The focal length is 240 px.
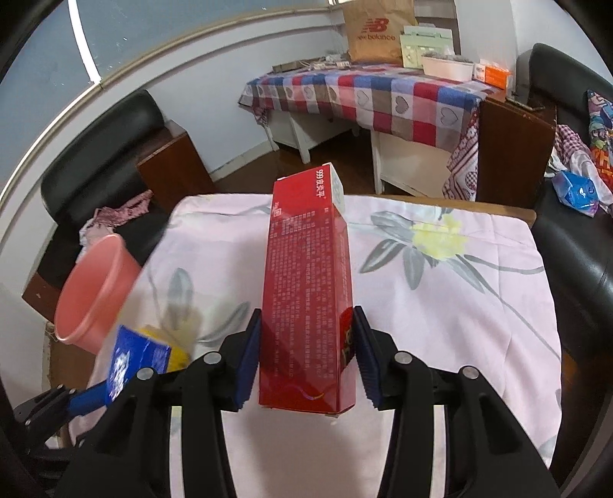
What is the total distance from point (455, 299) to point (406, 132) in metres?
0.62

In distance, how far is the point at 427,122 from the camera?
20.40 inches

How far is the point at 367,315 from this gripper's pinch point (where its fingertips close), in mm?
70

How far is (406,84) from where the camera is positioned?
1.582 ft

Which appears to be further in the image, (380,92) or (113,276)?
(380,92)

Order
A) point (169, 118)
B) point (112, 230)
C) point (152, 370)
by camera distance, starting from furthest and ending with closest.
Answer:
1. point (169, 118)
2. point (112, 230)
3. point (152, 370)

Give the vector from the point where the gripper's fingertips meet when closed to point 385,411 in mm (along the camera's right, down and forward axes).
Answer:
(53, 74, 1)

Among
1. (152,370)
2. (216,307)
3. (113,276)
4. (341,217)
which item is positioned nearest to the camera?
(152,370)

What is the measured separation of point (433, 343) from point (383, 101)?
0.69m

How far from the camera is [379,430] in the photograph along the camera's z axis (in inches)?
4.81

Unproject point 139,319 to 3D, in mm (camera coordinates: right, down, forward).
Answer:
(-208, 83, 229)

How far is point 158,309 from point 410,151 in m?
0.81

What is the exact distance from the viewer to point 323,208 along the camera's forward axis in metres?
0.12

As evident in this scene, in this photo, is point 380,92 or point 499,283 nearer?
point 499,283

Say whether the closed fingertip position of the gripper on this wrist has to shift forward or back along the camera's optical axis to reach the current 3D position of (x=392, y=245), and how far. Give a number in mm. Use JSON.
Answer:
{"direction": "forward", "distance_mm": 79}

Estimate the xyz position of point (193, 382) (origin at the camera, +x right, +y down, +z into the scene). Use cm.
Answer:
(-3.8, 4.3, 6.3)

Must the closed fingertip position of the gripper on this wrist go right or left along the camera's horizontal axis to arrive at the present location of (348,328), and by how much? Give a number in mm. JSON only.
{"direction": "right", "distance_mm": 18}

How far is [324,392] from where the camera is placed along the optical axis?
0.08 m

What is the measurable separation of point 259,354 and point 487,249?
0.21 m

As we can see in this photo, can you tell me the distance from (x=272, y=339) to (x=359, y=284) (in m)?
0.12

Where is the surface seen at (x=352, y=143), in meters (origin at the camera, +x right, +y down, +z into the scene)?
(0.278, -0.677, 1.337)

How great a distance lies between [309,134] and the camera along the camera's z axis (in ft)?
3.92

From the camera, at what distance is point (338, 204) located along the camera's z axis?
0.13 m

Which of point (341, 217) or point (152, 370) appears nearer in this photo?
point (152, 370)

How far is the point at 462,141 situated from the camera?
438 millimetres

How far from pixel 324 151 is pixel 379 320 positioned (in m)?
1.34

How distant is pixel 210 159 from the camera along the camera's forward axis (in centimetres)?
133.6
